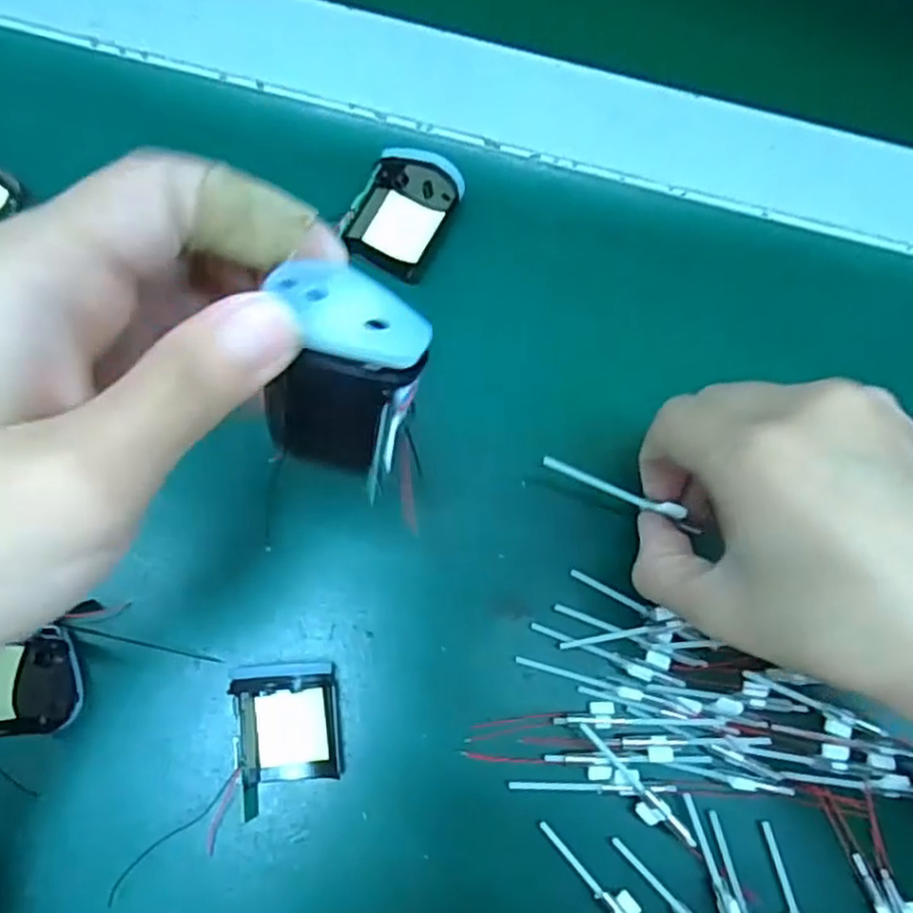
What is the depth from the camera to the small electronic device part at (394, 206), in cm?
28.3
